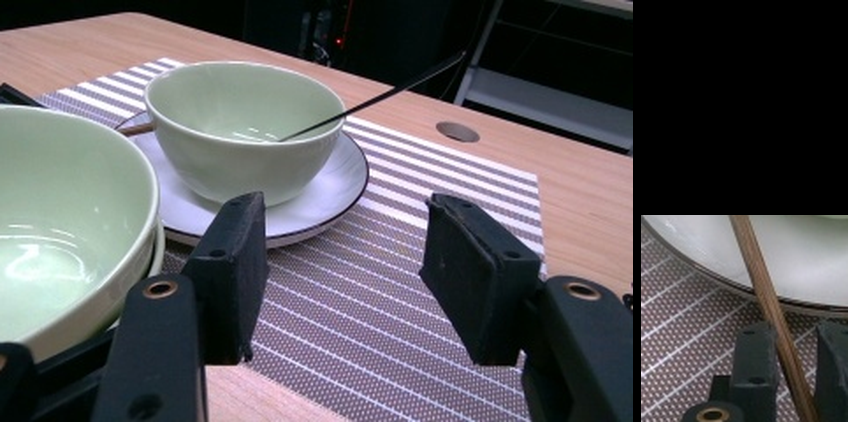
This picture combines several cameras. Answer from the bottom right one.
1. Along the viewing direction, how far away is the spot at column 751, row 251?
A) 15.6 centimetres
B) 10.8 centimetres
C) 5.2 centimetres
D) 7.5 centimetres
B)
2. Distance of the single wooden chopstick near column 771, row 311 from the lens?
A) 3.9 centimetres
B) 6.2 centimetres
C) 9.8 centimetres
C)
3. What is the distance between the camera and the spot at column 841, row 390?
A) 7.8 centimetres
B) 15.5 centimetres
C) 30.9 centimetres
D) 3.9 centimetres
A)
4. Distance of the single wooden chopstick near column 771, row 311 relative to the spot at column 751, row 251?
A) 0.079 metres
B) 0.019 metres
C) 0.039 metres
B)
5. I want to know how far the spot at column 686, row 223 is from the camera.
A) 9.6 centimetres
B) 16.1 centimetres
B)
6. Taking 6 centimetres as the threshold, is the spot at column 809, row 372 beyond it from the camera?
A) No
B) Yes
B)
